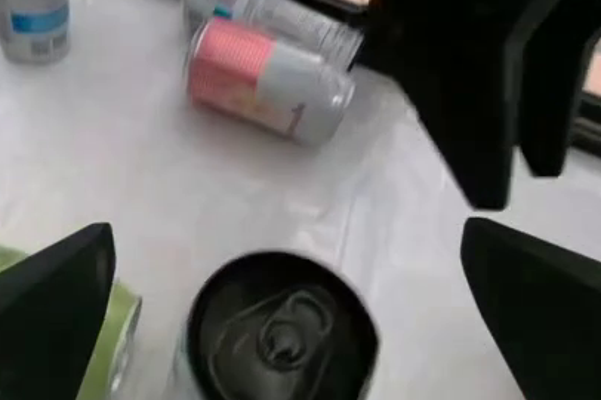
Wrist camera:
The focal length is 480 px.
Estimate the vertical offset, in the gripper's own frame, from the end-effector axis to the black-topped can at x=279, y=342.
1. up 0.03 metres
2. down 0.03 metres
2
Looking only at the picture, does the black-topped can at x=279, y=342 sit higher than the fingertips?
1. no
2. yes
1
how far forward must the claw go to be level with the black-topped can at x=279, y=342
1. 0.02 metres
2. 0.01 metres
2
